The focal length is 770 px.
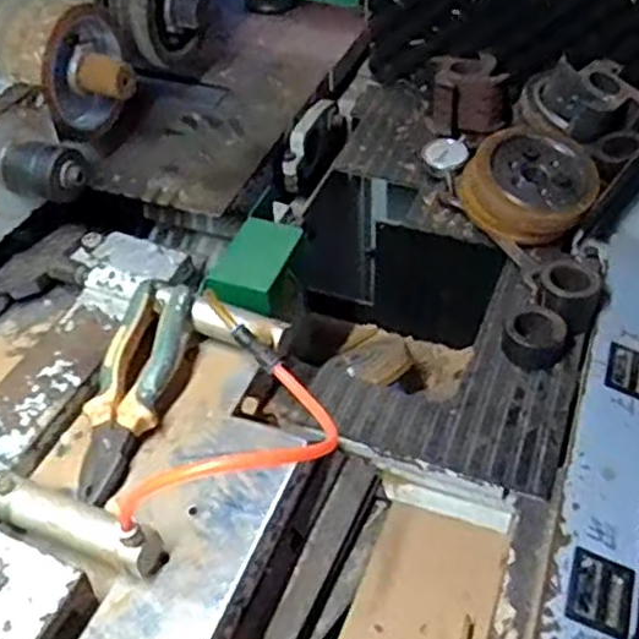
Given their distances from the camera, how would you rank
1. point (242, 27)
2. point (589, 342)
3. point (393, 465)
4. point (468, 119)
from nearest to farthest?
point (393, 465)
point (589, 342)
point (468, 119)
point (242, 27)

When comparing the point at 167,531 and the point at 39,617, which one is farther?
the point at 167,531

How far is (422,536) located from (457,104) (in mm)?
534

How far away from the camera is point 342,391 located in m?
0.684

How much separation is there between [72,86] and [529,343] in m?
0.514

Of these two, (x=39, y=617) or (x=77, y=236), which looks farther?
(x=77, y=236)

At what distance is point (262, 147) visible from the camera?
864 millimetres

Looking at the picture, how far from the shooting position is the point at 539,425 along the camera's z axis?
0.653 m

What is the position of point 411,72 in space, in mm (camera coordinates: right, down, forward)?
(124, -330, 1010)

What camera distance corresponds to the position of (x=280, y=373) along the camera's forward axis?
0.604 m

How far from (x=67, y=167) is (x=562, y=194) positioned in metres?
0.489

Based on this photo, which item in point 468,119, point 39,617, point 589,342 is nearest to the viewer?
point 39,617

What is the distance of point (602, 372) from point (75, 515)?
0.454 meters

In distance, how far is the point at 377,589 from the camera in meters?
0.601

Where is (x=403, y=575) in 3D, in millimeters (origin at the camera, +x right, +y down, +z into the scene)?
(67, 203, 609)

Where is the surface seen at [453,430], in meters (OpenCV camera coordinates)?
(0.116, 0.096, 0.659)

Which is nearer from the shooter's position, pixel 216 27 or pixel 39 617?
pixel 39 617

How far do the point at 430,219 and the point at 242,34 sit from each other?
407 mm

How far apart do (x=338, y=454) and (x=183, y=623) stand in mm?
202

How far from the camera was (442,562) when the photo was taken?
0.614 metres

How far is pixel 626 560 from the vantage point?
0.568 m

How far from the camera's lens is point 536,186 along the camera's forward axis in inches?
31.60

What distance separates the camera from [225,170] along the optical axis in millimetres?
835
